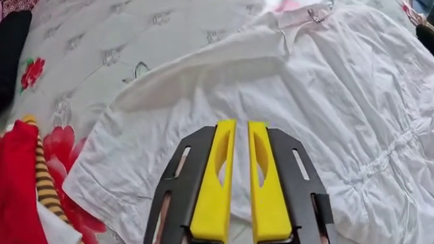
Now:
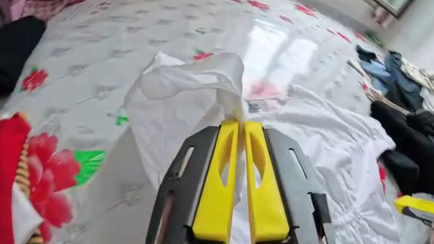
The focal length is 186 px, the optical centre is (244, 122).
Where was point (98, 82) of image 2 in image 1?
[101, 46]
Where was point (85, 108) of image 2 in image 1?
[93, 81]
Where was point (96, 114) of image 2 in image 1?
[108, 84]
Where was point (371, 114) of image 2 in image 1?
[418, 39]
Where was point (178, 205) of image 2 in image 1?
on the gripper
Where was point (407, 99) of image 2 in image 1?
out of view
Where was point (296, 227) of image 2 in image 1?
on the gripper
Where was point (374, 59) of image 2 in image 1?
out of view
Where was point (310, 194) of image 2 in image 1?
on the gripper
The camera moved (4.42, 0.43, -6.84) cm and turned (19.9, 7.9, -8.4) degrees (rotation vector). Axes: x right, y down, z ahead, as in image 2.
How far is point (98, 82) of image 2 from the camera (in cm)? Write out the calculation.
In image 1: (101, 46)
Lens distortion: too large to triangulate
Depth by eye ≈ 34.1 cm
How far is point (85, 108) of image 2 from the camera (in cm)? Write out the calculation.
In image 1: (93, 81)
Lens distortion: too large to triangulate
Depth by eye ≈ 29.6 cm
